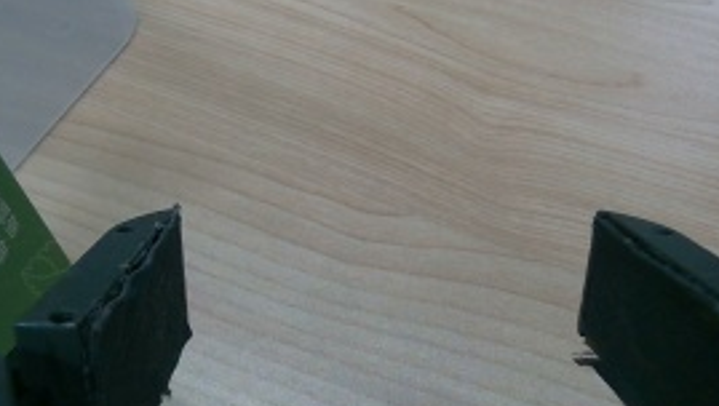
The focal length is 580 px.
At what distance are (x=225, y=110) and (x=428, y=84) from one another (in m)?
0.074

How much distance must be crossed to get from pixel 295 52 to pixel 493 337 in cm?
12.7

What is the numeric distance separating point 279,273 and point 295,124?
0.189ft

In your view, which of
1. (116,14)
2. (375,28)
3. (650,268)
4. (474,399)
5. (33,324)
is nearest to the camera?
(33,324)

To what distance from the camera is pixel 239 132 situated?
7.71 inches

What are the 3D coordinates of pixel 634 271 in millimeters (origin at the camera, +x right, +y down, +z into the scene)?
(39, 10, 83)

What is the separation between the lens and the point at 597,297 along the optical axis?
9.3 cm

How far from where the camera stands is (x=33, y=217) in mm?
104

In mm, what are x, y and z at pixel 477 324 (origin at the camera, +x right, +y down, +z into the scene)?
(32, 34, 162)

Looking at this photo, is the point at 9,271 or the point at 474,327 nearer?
the point at 9,271

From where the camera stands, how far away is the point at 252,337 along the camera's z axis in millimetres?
156

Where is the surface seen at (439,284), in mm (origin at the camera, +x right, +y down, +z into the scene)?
(23, 24, 169)

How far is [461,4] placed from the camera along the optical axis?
0.242 meters

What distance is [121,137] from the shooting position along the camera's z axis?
19.1 centimetres

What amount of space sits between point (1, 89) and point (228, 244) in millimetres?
80

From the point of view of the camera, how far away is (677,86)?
0.223 m

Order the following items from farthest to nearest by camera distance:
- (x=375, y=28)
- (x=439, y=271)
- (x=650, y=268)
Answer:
1. (x=375, y=28)
2. (x=439, y=271)
3. (x=650, y=268)

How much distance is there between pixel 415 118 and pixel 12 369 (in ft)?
0.530

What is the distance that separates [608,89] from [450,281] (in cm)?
10.5

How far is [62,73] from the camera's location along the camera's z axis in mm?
188

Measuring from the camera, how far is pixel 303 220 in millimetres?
178

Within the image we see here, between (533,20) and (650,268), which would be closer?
(650,268)

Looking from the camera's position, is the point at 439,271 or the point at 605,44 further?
the point at 605,44
